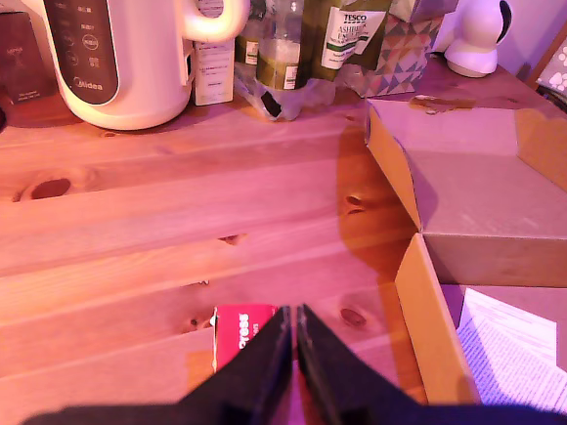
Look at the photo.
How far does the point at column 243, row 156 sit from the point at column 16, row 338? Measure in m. About 0.295m.
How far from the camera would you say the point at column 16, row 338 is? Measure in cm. About 32.8cm.
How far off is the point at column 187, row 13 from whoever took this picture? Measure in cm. About 45.8cm.
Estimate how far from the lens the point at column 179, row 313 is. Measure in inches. About 14.2in.
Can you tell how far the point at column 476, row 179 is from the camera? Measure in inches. About 18.9in.
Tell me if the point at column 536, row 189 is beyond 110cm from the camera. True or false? False.
